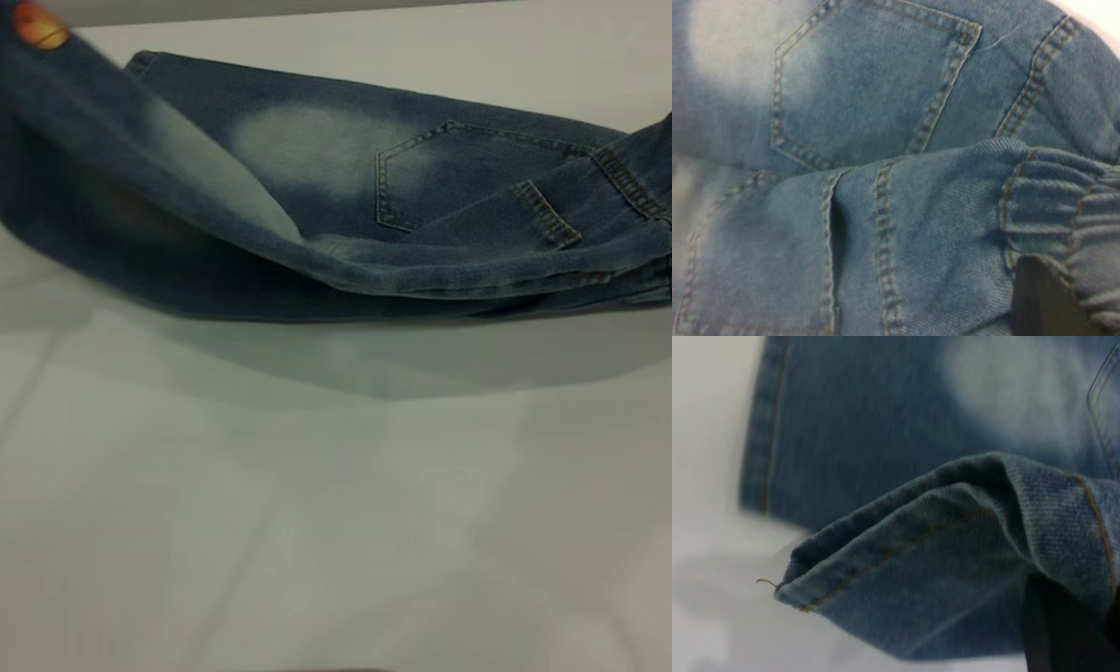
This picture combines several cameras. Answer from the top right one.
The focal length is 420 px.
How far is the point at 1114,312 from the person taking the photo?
0.305 ft

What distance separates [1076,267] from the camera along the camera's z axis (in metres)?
0.108

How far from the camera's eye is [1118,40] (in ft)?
0.672

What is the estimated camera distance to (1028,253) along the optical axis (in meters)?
0.124

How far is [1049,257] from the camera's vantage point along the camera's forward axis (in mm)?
116

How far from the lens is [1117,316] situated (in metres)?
0.091

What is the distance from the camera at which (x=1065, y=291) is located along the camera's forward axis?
10.3 cm

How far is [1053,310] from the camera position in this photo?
0.094 metres

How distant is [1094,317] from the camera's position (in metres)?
0.093
